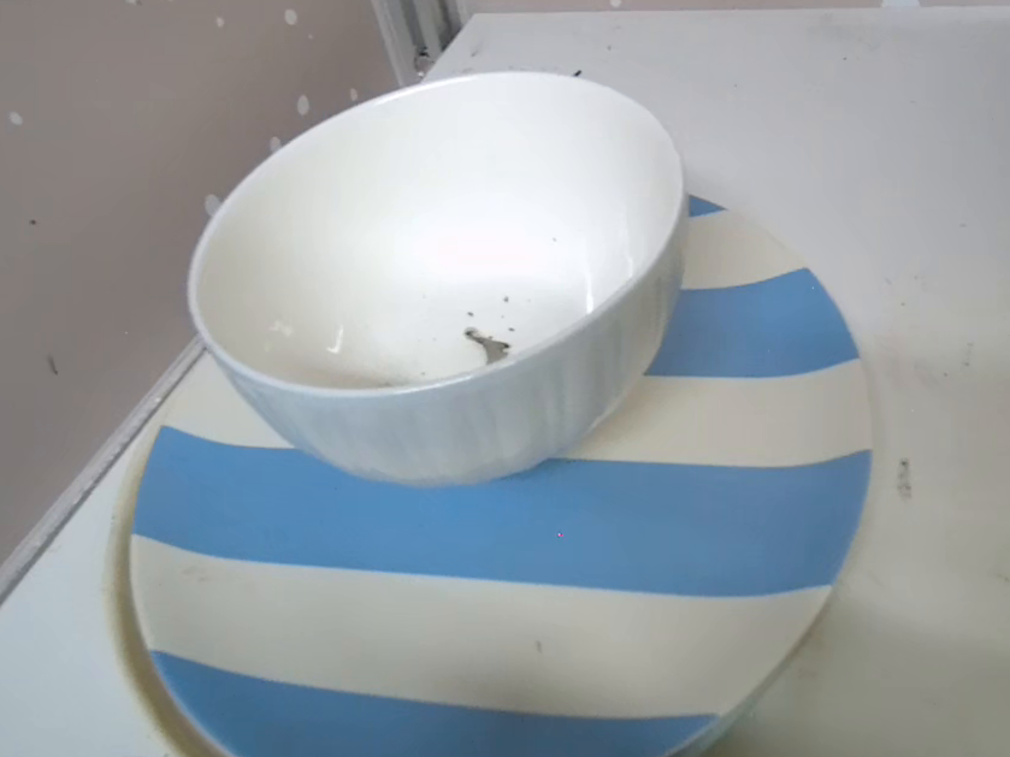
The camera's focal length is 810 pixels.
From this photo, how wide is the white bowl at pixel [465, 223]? 11 cm
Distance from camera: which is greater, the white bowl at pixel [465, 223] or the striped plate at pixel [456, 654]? the white bowl
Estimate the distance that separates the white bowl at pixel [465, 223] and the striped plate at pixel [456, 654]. 12 cm
